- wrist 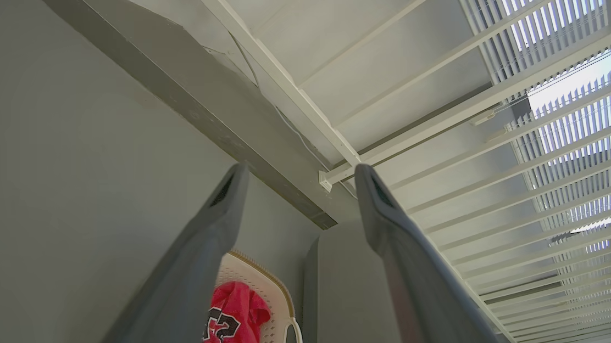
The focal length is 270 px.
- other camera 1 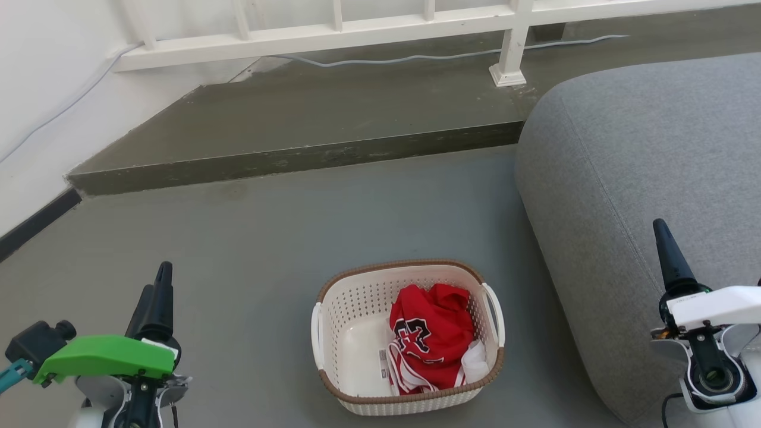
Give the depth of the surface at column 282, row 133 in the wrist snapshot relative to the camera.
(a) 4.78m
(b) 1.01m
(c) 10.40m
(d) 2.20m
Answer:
b
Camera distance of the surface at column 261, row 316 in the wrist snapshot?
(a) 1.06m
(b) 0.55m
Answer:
b
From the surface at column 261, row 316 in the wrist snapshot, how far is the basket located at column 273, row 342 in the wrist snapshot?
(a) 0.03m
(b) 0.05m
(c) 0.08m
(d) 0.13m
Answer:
b
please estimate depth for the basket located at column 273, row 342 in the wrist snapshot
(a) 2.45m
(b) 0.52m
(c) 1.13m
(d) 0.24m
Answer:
b
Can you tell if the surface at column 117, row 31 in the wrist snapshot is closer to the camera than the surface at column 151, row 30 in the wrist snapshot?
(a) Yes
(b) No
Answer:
a
